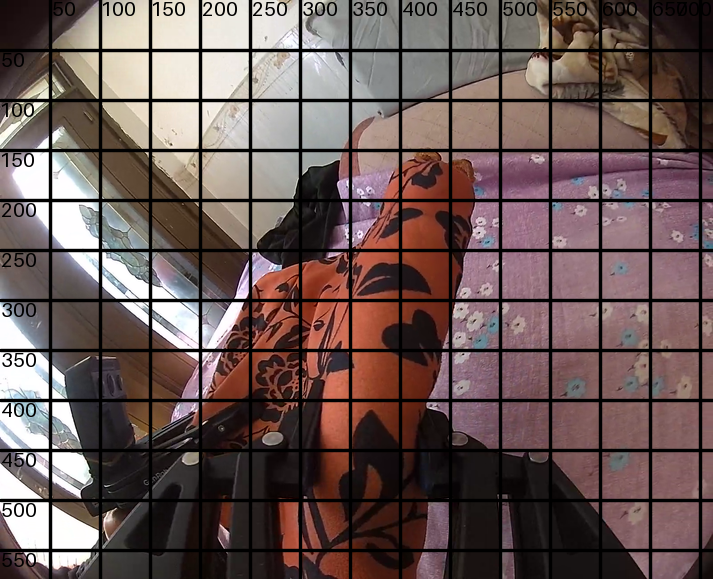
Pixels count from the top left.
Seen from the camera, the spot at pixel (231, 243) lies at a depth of 1245 mm.
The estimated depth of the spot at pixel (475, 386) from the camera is 270 mm.
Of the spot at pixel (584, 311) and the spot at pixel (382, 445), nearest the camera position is the spot at pixel (382, 445).
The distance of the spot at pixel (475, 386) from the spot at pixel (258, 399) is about 216 mm.
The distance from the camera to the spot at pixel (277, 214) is 1183 mm.
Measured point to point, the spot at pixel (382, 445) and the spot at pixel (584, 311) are 291 mm apart.
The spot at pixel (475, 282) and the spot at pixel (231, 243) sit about 1248 mm from each other.
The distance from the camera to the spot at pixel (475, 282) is 354 mm.
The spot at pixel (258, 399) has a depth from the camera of 190 mm.
